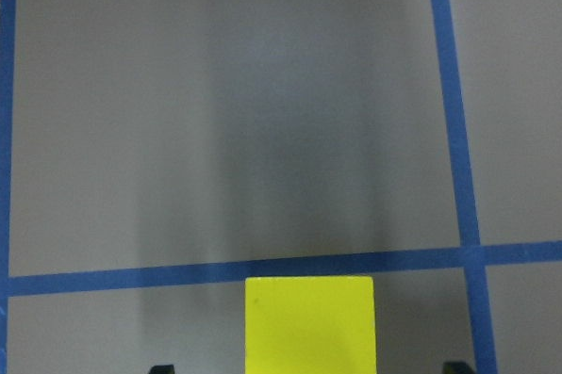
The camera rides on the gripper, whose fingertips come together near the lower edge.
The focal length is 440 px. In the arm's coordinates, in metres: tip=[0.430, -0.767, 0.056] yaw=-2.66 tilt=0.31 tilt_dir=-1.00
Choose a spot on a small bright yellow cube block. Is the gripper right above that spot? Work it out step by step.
Small bright yellow cube block: pixel (309, 345)
Where the gripper would land: (305, 370)
Gap right in the image ≈ 0.002 m
Gap up in the image ≈ 0.009 m
Image right, in the arm's axes = (cos(yaw), sin(yaw)) = (cos(-2.66), sin(-2.66)) = (-0.886, -0.463)
Image up, in the arm's axes = (-sin(yaw), cos(yaw)) = (0.463, -0.886)
Move = gap right × image right + gap up × image up = 0.002 × (-0.886, -0.463) + 0.009 × (0.463, -0.886) = (0.002, -0.009) m
Target = tip + move = (0.430, -0.767) + (0.002, -0.009) = (0.432, -0.776) m
Distance to move = √(0.002² + (-0.009)²) = 0.009 m
Lined up (within 0.02 m)? 0.009 < 0.02, so yes
